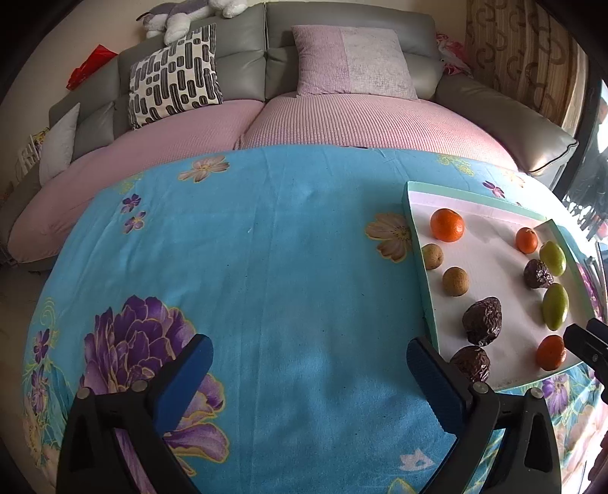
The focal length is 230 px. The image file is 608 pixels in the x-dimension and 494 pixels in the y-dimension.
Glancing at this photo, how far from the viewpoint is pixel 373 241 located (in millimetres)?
230

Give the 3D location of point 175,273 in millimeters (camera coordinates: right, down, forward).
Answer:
(-135, 6, 210)

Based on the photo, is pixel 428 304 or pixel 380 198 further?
pixel 380 198

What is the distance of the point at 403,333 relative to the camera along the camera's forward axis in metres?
0.17

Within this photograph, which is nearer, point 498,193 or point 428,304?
point 428,304

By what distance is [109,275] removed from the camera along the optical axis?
207 mm

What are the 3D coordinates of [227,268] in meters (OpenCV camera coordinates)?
(-0.077, 0.000, 0.213)

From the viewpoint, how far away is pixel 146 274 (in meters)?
0.21

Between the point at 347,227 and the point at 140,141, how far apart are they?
26.69 inches

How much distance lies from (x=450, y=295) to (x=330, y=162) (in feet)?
0.80

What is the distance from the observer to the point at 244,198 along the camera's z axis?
275 millimetres

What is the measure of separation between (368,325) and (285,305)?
0.07 m

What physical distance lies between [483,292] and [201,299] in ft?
0.89

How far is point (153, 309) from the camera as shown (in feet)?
0.60

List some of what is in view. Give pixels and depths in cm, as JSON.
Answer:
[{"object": "tray", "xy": [478, 250], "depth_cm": 21.4}]

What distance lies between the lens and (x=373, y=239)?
0.23m

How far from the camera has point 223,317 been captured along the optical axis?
18.2 cm
